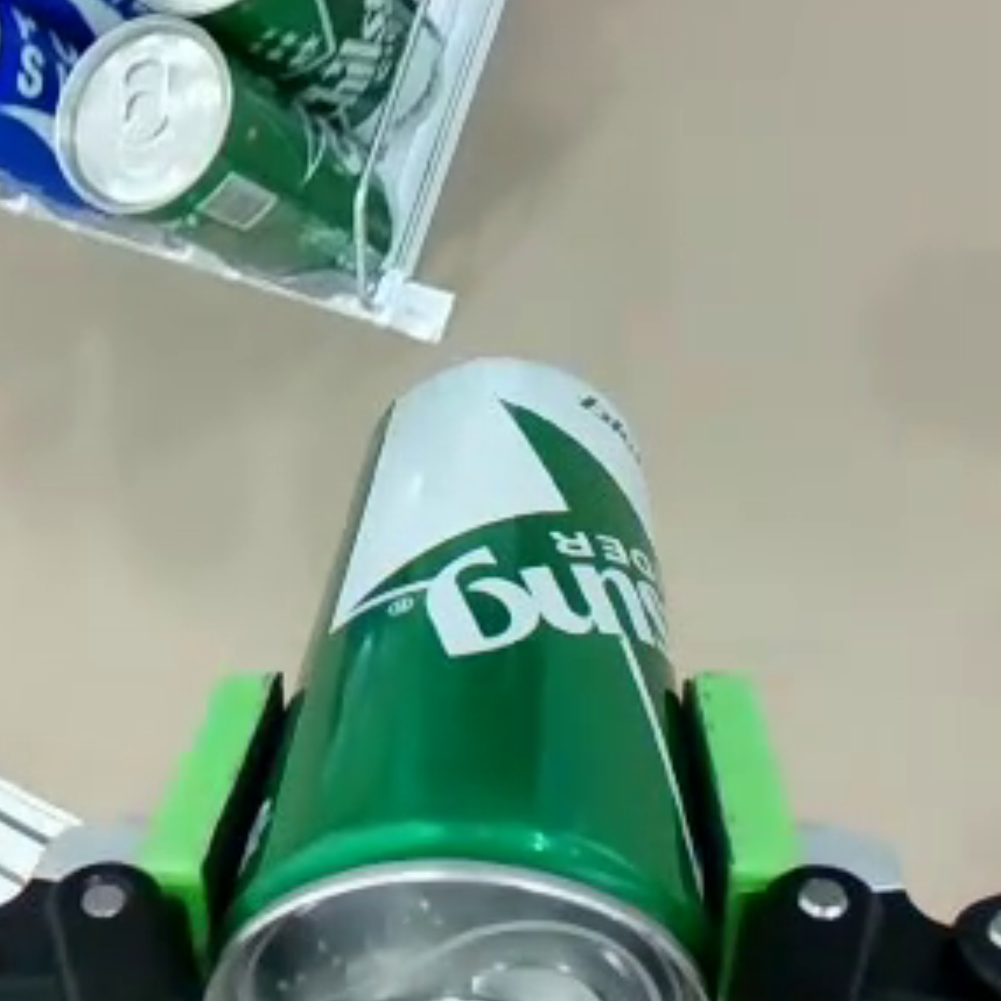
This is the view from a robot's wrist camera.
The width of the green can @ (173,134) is 4.6 centimeters.
